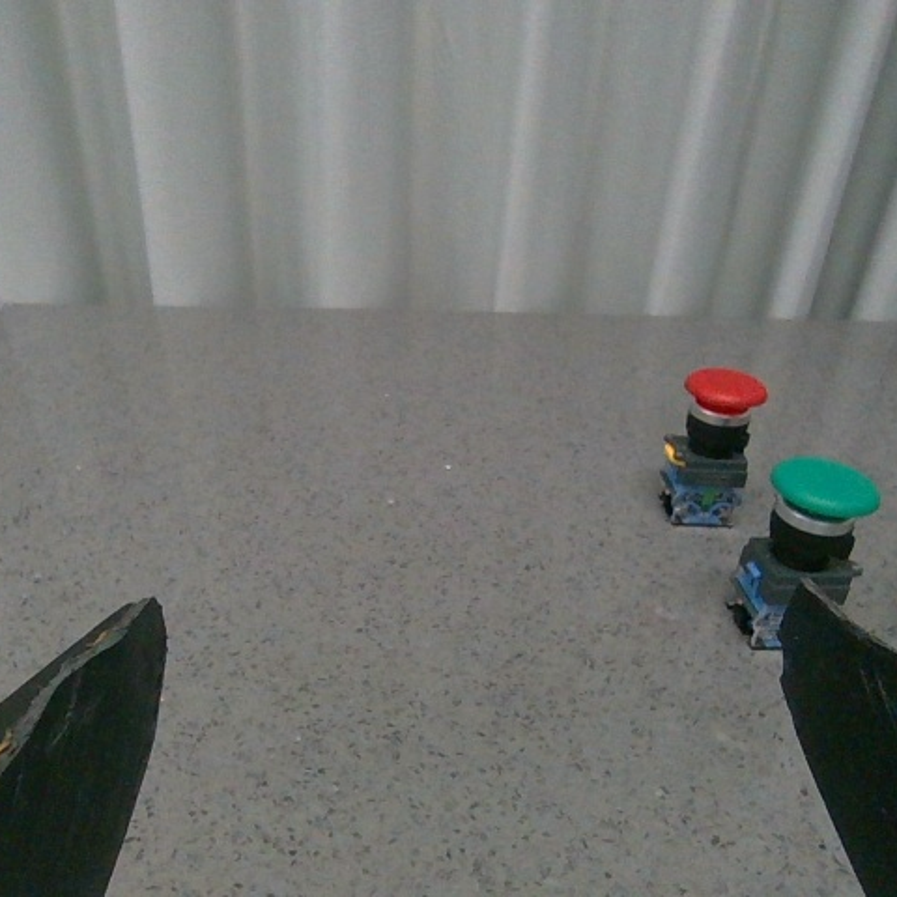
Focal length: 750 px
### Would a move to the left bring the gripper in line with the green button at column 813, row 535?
Nope

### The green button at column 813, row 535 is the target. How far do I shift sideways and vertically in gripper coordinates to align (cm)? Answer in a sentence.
The in-plane displacement from the gripper axis to the green button at column 813, row 535 amounts to 15.4 centimetres to the right and 9.9 centimetres down.

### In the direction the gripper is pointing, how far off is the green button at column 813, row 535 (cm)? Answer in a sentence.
The approach depth from the fingertips to the green button at column 813, row 535 is about 15.5 centimetres.

